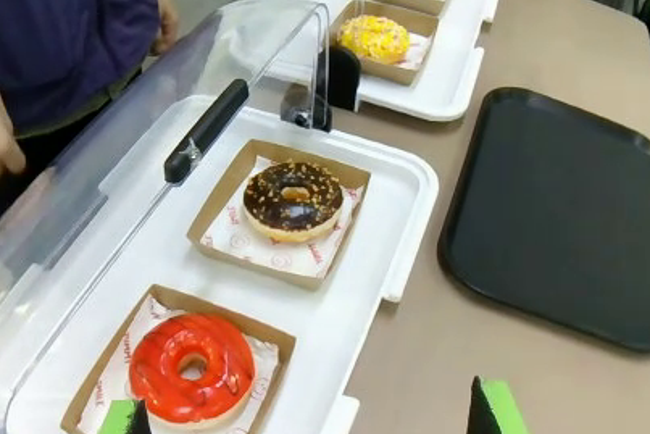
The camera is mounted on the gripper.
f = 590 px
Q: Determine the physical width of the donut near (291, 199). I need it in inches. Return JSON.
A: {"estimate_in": 3.6}
